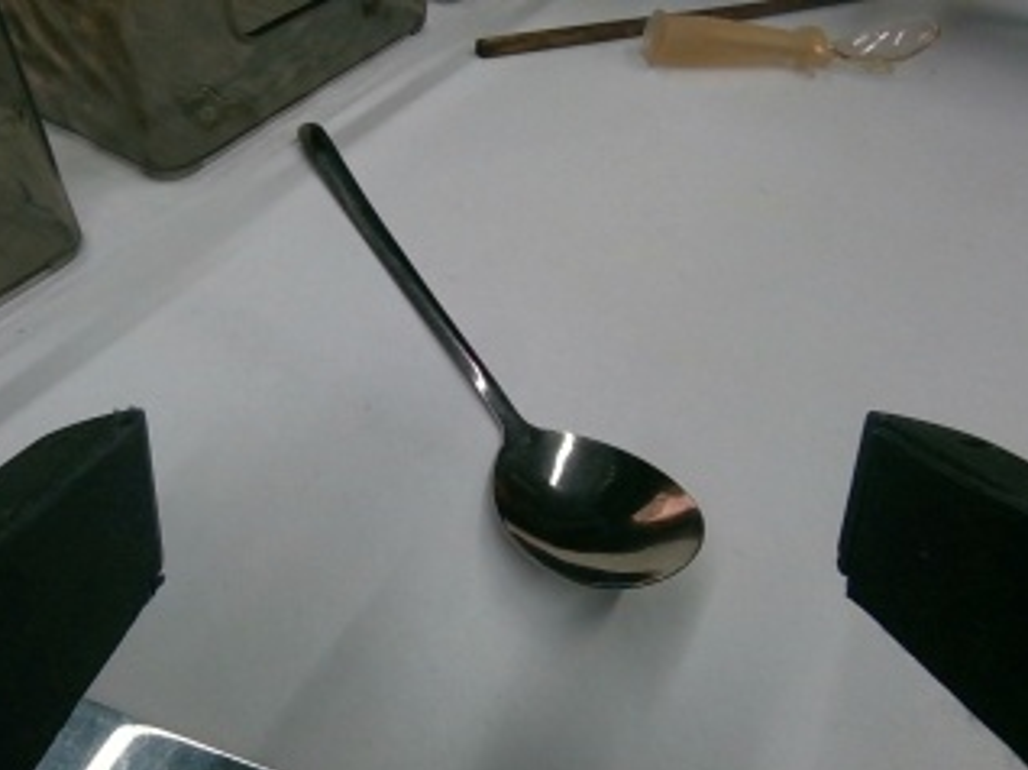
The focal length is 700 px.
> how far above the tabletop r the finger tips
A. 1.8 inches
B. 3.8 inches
A
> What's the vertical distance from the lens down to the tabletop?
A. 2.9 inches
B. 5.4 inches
B
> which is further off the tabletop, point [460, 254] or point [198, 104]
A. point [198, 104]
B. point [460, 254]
A
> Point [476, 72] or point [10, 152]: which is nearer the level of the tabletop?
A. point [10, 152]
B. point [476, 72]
B
